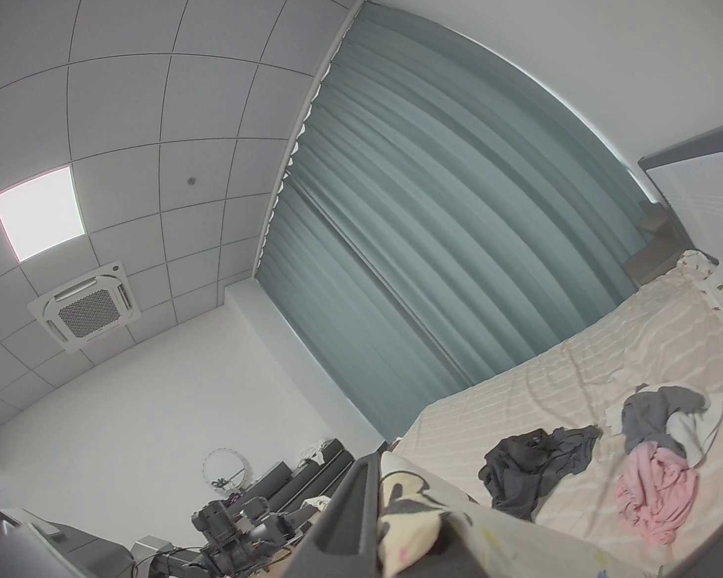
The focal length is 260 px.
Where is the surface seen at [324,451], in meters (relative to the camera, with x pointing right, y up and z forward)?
(-0.443, -1.820, 2.534)

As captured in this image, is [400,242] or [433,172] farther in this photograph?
[400,242]

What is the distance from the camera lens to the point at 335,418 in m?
2.816

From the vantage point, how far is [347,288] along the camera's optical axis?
239.9 centimetres

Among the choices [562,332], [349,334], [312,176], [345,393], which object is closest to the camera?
[562,332]

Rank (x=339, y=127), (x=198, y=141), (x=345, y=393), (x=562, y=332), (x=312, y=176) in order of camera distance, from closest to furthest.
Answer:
(x=562, y=332), (x=198, y=141), (x=339, y=127), (x=312, y=176), (x=345, y=393)

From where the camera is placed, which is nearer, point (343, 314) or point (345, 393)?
point (343, 314)

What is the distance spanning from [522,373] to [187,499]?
3.309 meters

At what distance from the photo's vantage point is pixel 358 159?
188.7 centimetres

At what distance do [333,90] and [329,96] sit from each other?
63 mm

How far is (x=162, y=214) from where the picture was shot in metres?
1.806

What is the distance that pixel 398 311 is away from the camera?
2.088 meters

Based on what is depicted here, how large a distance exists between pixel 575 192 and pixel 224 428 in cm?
373.2

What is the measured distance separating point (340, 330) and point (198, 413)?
6.388 feet

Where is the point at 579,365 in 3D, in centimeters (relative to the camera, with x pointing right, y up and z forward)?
(87.9, -28.1, 78.9)

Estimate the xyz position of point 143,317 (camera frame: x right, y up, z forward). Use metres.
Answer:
(-2.471, -0.240, 2.379)

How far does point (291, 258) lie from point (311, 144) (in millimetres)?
1208

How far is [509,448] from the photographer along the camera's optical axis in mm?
578

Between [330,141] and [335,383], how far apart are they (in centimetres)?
265.0

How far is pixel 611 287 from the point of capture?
1.068 m

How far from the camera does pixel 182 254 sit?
7.480 feet

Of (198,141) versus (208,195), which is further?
(208,195)

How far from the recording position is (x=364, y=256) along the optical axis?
7.047 feet
